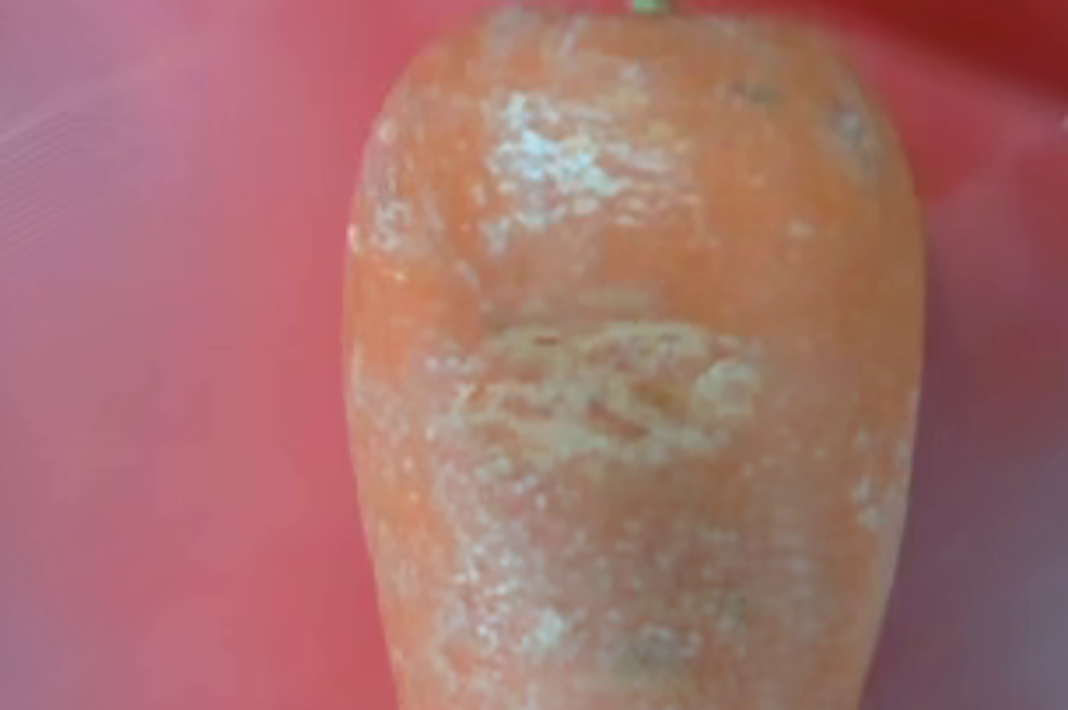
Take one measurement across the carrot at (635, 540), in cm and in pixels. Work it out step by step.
Real size ≈ 3.2 cm
Edges: (369, 540), (894, 540)
Size in pixels = 894 - 369 = 525 px
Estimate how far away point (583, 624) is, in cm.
6.3
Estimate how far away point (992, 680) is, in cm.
10.7
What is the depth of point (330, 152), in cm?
8.7
